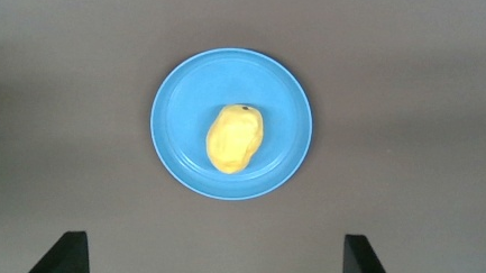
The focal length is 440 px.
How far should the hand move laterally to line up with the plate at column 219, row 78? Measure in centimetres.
left: 2.1 centimetres

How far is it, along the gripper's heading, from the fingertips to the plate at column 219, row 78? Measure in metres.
about 0.376 metres

